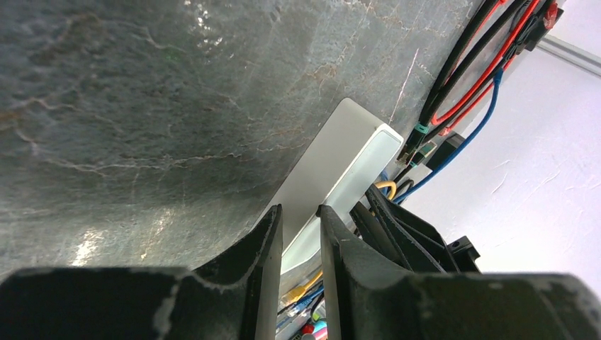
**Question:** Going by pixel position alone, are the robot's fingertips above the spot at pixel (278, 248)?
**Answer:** Yes.

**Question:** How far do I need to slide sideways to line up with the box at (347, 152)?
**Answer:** 0.021 metres to the right, approximately.

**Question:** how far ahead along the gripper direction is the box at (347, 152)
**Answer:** The box at (347, 152): 0.016 metres.

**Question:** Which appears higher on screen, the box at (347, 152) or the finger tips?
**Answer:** The box at (347, 152) is higher in the 2D image.

